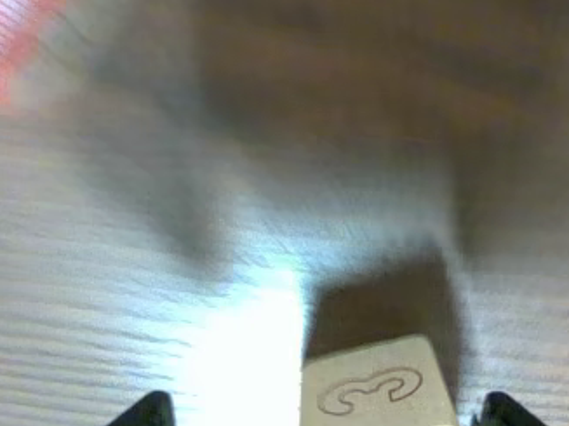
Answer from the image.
Camera-to-point <331, 42> range? Give it in m. Roughly is fine. Just the number.
Answer:
0.10
What's the camera's distance to point <468, 103>? Give it in m. Roughly is fine. Just the number.
Answer:
0.10
What's the depth to point <162, 44>? Give it in m. Roughly is fine. Just the number.
Answer:
0.10
is point <72, 272> closer than 0.2 m to the camera
(yes/no)
Answer:
yes
Guess how far point <188, 113> is from the lens. Give it in m. Roughly is fine. Just the number.
Answer:
0.11
